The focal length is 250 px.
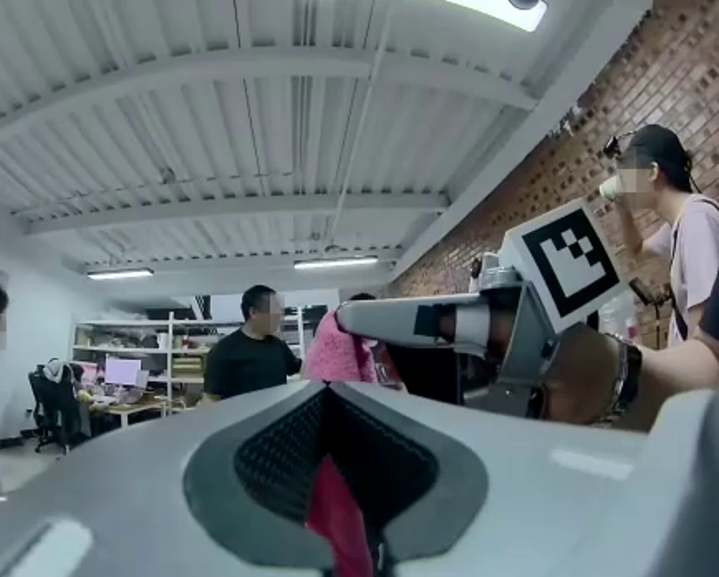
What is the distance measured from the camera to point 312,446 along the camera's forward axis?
0.098 m

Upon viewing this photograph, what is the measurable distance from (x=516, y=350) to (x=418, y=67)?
7.619 feet

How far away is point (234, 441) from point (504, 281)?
0.144 meters

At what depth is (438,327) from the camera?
14.6 cm

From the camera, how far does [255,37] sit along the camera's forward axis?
1.121 metres

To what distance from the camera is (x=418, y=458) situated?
66 millimetres

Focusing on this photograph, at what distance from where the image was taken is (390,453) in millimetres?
77

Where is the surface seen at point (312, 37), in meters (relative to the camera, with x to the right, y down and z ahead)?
(-0.275, -1.779, 1.241)

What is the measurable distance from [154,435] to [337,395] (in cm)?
6.7

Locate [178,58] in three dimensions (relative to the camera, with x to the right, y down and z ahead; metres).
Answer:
(-1.259, -1.633, 1.048)

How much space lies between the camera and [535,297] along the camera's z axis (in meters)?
0.120

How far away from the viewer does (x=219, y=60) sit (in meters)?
1.130

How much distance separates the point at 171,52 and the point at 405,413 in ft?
7.586

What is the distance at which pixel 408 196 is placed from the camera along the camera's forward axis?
356.3 cm

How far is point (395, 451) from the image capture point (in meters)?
0.075

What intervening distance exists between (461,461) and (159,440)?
82mm

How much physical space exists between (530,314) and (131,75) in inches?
95.23

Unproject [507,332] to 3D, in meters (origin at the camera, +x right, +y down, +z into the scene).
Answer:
(0.080, 0.025, 0.129)
